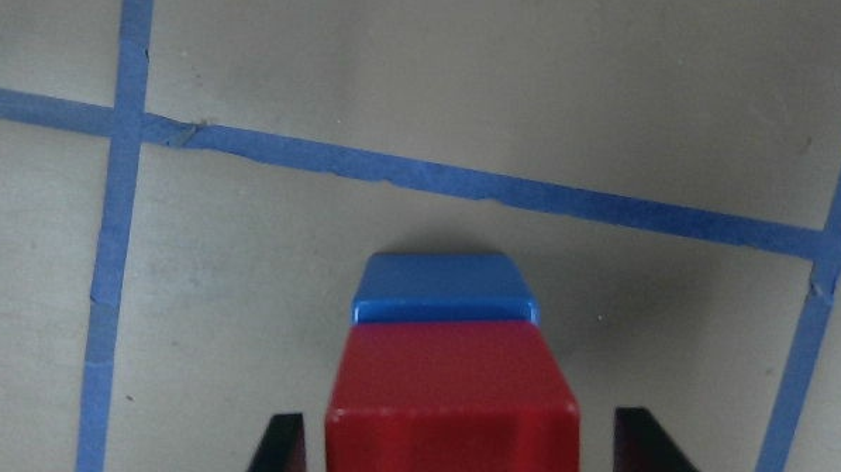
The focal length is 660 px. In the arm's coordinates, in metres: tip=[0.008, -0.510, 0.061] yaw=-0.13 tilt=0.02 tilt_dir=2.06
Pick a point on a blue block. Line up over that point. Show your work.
Blue block: pixel (445, 289)
Going straight down, the gripper lands at: (456, 437)
Offset right in the image: about -0.001 m
Offset up in the image: about 0.032 m
Image right, in the arm's axes = (cos(yaw), sin(yaw)) = (cos(-0.13), sin(-0.13)) = (0.992, -0.130)
Image up, in the arm's axes = (-sin(yaw), cos(yaw)) = (0.130, 0.992)
Move = offset right * image right + offset up * image up = -0.001 * (0.992, -0.130) + 0.032 * (0.130, 0.992) = (0.003, 0.032) m
Goal = tip + move = (0.008, -0.510) + (0.003, 0.032) = (0.011, -0.478) m
Distance to move = sqrt(0.003^2 + 0.032^2) = 0.032 m
Lined up already (within 0.02 m)? 0.032 >= 0.02, so no
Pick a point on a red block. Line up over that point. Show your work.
Red block: pixel (451, 426)
Going straight down, the gripper lands at: (456, 437)
Offset right in the image: about -0.002 m
Offset up in the image: about 0.017 m
Image right, in the arm's axes = (cos(yaw), sin(yaw)) = (cos(-0.13), sin(-0.13)) = (0.992, -0.130)
Image up, in the arm's axes = (-sin(yaw), cos(yaw)) = (0.130, 0.992)
Move = offset right * image right + offset up * image up = -0.002 * (0.992, -0.130) + 0.017 * (0.130, 0.992) = (0.000, 0.017) m
Goal = tip + move = (0.008, -0.510) + (0.000, 0.017) = (0.008, -0.493) m
Distance to move = sqrt(0.000^2 + 0.017^2) = 0.017 m
Lined up already (within 0.02 m)? 0.017 < 0.02, so yes
